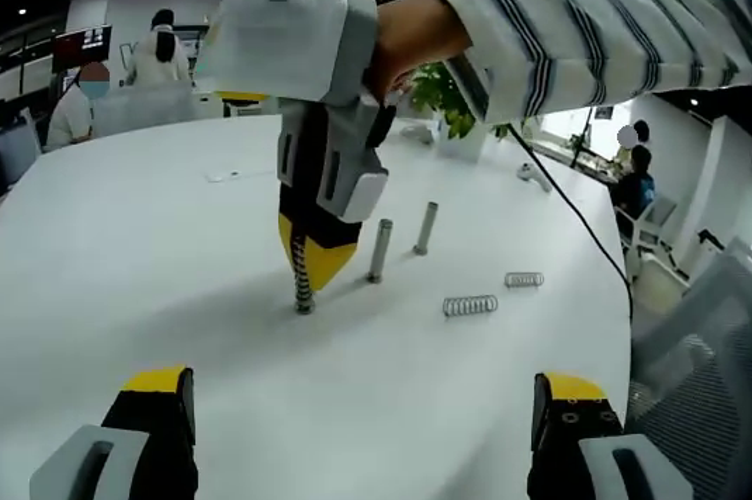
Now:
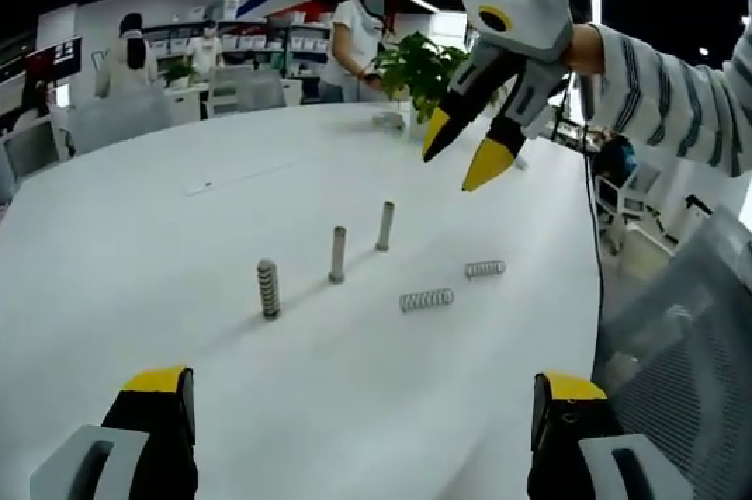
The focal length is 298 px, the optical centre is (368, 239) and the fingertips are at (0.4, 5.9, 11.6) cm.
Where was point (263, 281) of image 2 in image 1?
[301, 272]
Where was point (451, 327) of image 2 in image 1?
[492, 335]
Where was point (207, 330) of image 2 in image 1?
[226, 322]
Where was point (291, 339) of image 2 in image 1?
[324, 337]
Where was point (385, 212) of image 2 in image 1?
[428, 213]
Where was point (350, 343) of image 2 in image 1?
[391, 346]
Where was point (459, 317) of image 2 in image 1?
[500, 326]
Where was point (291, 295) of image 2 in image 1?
[326, 291]
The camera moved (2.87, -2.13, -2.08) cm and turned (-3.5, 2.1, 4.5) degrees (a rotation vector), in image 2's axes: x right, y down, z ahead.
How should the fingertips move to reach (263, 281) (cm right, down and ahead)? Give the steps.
Match in image 1: (301, 272)
Lens distortion: too large to triangulate
Depth ≈ 21.8 cm
Right of the camera ≈ -8.1 cm
Down from the camera ≈ 3.2 cm
From the fingertips = (right, down, depth) - fingertips = (-8.1, 3.2, 21.8) - (0.4, 5.9, 11.6) = (-8.5, -2.7, 10.2) cm
Is that point where the fingertips would close? no
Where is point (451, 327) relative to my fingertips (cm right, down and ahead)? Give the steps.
Match in image 1: (492, 335)
Lens distortion: too large to triangulate
Depth ≈ 25.8 cm
Right of the camera ≈ 7.6 cm
Down from the camera ≈ 8.1 cm
From the fingertips = (right, down, depth) - fingertips = (7.6, 8.1, 25.8) - (0.4, 5.9, 11.6) = (7.2, 2.2, 14.2) cm
Is that point where the fingertips would close? no
